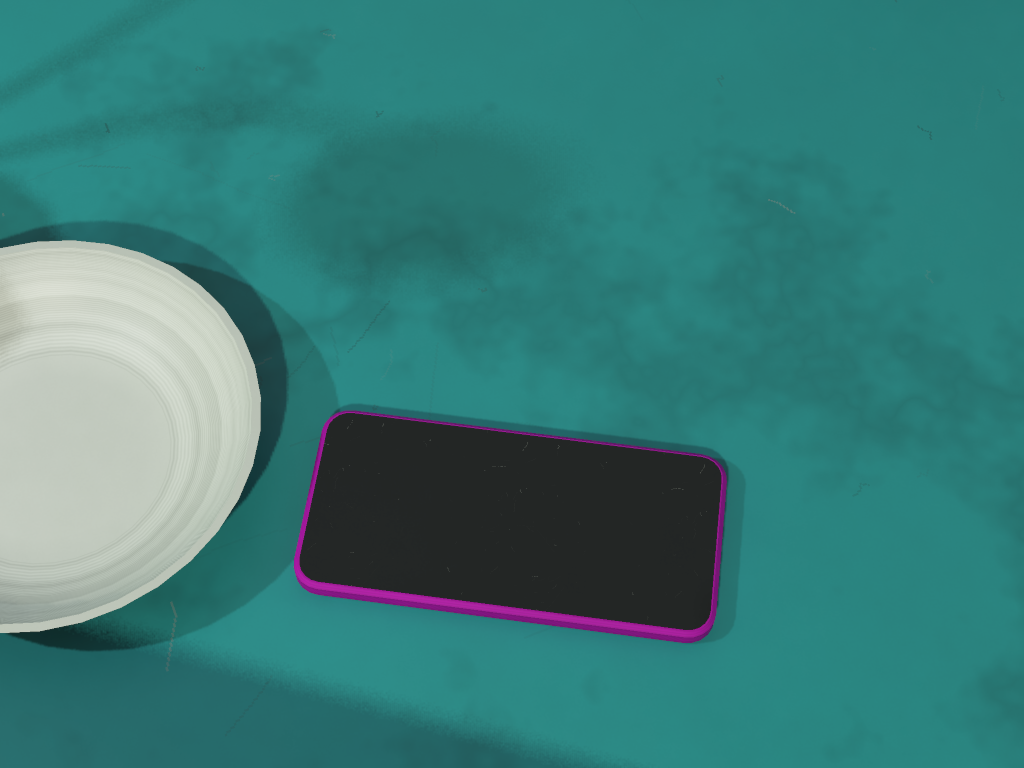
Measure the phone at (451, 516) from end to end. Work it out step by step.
Real size ≈ 14.2 cm
Opposite edges: (307, 497), (720, 552)
Size in pixels = sqrt((720 - 307)^2 + (552 - 497)^2) = 417 px
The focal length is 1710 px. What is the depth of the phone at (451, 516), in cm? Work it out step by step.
Distance from the camera = focal length * real size / size in pixels = 1710 * 14.2 / 417 = 58.2 cm
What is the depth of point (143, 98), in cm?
68.1
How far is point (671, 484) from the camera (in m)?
0.590
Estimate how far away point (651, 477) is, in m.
0.591
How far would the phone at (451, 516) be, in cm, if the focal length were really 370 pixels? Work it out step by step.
Distance from the camera = focal length * real size / size in pixels = 370 * 14.2 / 417 = 12.6 cm
